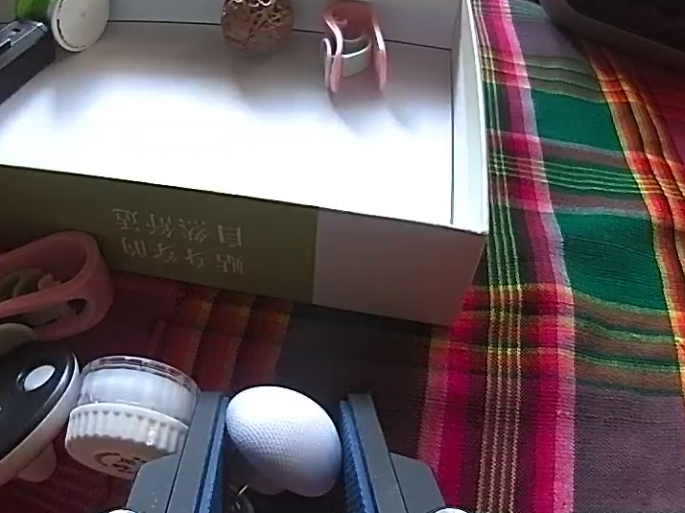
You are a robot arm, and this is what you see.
Judging by the image, how wide do you think the white ball seen at (284, 440) is? Say it as you would aloud.
Two centimetres.
Could you figure out which of the box seen at (215, 168) and the white ball seen at (284, 440) is farther away?
The box.
